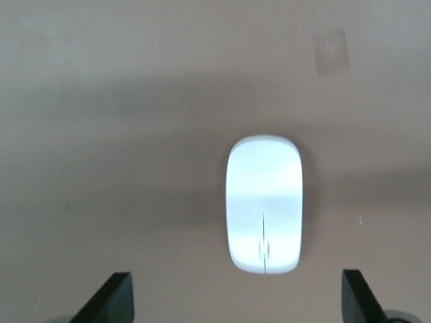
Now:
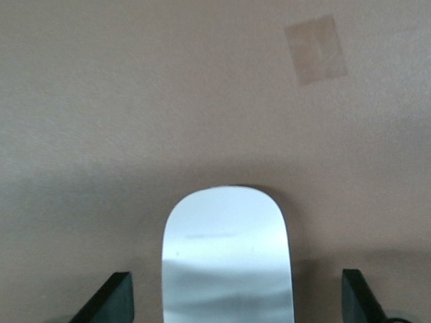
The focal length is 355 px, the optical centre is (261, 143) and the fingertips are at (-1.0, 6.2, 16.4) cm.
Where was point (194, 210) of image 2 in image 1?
[246, 155]
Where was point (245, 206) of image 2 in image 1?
[278, 155]
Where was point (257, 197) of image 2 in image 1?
[288, 148]
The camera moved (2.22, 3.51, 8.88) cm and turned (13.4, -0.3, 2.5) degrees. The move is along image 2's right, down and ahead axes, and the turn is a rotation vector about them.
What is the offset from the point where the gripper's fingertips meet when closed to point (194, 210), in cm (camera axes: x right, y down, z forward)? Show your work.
In image 1: (246, 155)
Lens distortion: small
With the camera's turn undone = (246, 155) rotated by (-13.4, 0.3, -2.5) degrees = (250, 241)
Disparity in x = 250 − 194 = 56 px
Pixels from centre = 250 − 261 = -11 px
Depth = (focal length × move right − pixels from centre × move ahead) ÷ disparity = (355 × 2.22 − (-11) × 8.88) ÷ 56 = (788.1 − (-97.68)) ÷ 56 = 885.78 ÷ 56 = 15.8 cm
Right of the camera = (x − centre x) × depth ÷ focal length = (194 − 261) × 15.8 ÷ 355 = -3.0 cm
Down from the camera = (y − centre y) × depth ÷ focal length = (210 − 143) × 15.8 ÷ 355 = 3.0 cm
From the fingertips = (right, down, depth) − fingertips = (-3.0, 3.0, 15.8) − (-1.0, 6.2, 16.4) = (-2.0, -3.2, -0.6) cm
Would closing now pinch that exact spot? no
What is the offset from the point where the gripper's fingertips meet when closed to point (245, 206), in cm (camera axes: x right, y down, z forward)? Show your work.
In image 1: (278, 155)
Lens distortion: small
With the camera's turn undone = (278, 155) rotated by (-13.4, 0.3, -2.5) degrees = (283, 240)
Disparity in x = 283 − 245 = 38 px
Pixels from centre = 283 − 261 = 22 px
Depth = (focal length × move right − pixels from centre × move ahead) ÷ disparity = (355 × 2.22 − 22 × 8.88) ÷ 38 = (788.1 − 195.36) ÷ 38 = 592.74 ÷ 38 = 15.6 cm
Right of the camera = (x − centre x) × depth ÷ focal length = (245 − 261) × 15.6 ÷ 355 = -0.7 cm
Down from the camera = (y − centre y) × depth ÷ focal length = (206 − 143) × 15.6 ÷ 355 = 2.8 cm
From the fingertips = (right, down, depth) − fingertips = (-0.7, 2.8, 15.6) − (-1.0, 6.2, 16.4) = (0.3, -3.4, -0.8) cm
Would closing now pinch that exact spot? no
